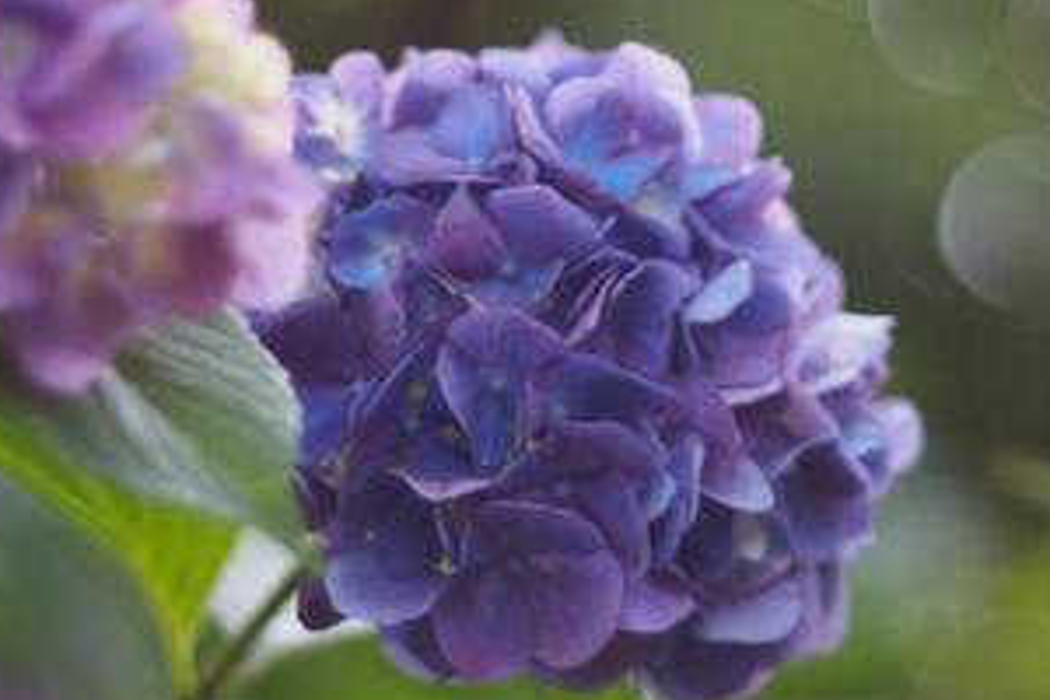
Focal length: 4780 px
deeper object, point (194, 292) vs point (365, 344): Point (365, 344)
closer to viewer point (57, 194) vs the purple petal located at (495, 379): Point (57, 194)
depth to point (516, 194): 1002 mm
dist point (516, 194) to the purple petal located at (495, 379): 42 mm
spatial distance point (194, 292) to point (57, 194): 32 mm
